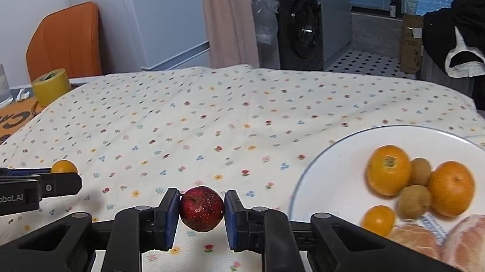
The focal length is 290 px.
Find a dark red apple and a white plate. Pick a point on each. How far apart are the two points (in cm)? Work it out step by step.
Dark red apple: at (201, 209), depth ≈ 13.0 cm
White plate: at (324, 192), depth ≈ 19.8 cm
Offset in the image plane ≈ 9.0 cm
Depth offset = 19.8 − 13.0 = 6.8 cm
Straight-line distance = √(offset in the image plane² + depth offset²) = √(9.0² + 6.8²) = 11.3 cm
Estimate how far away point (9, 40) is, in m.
1.09
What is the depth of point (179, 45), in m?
1.12
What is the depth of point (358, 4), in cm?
227.0
